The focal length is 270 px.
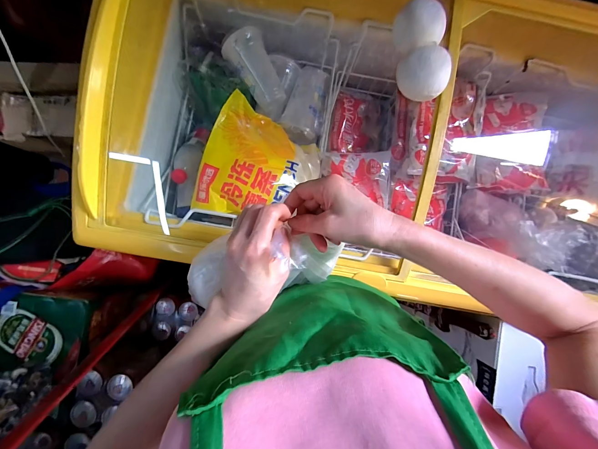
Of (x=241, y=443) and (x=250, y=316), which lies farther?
(x=250, y=316)

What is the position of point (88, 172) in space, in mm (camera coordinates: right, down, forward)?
(-346, -85, 436)

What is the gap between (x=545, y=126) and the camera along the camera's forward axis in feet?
4.279

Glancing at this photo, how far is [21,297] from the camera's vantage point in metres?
0.583

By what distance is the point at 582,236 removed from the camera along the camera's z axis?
533 millimetres

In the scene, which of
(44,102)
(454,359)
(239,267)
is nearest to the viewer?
(454,359)

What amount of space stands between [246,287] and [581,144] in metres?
1.585

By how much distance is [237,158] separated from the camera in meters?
0.558

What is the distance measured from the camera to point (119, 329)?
601 millimetres

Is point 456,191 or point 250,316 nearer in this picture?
point 250,316

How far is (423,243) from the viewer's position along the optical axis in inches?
10.17

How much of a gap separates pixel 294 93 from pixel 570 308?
23.93 inches

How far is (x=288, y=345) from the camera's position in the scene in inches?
8.28

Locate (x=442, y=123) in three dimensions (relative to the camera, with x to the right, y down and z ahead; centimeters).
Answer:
(24.5, -17.3, 45.6)

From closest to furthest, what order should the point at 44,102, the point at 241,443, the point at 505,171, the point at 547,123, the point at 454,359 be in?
the point at 241,443 → the point at 454,359 → the point at 44,102 → the point at 505,171 → the point at 547,123

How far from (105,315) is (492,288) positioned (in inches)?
30.52

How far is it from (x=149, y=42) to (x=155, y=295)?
1.993ft

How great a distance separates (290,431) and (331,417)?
0.029 metres

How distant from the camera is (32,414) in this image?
0.388 meters

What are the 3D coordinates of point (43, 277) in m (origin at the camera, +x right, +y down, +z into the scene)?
(-0.621, 0.129, 0.646)

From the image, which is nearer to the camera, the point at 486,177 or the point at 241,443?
the point at 241,443

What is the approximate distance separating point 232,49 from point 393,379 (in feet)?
2.091

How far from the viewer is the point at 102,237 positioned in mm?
472
